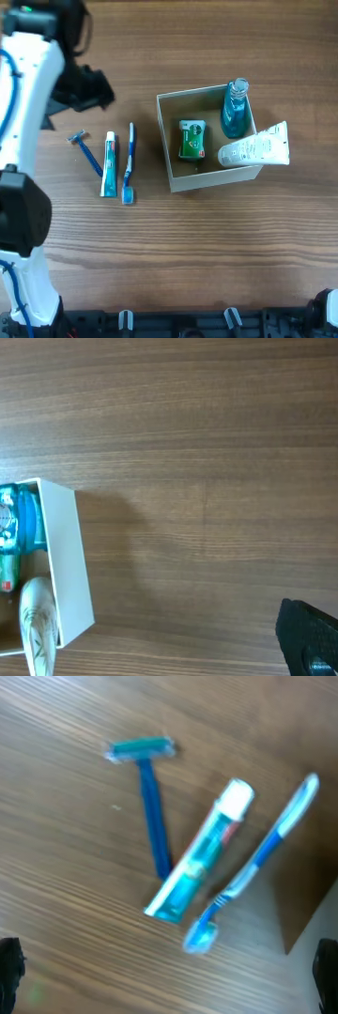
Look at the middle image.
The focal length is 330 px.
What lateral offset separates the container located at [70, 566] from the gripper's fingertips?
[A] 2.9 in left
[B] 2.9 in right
[A] 2.9 in left
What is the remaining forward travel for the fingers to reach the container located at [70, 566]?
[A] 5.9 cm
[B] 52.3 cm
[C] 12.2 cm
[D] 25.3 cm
[D] 25.3 cm
